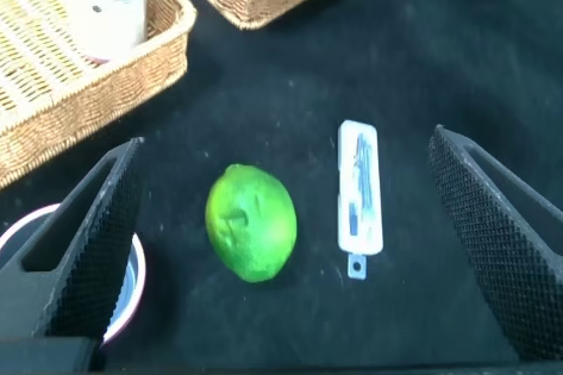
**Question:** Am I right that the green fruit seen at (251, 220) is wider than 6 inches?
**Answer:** no

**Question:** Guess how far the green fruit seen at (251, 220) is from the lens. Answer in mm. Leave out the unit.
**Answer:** 256

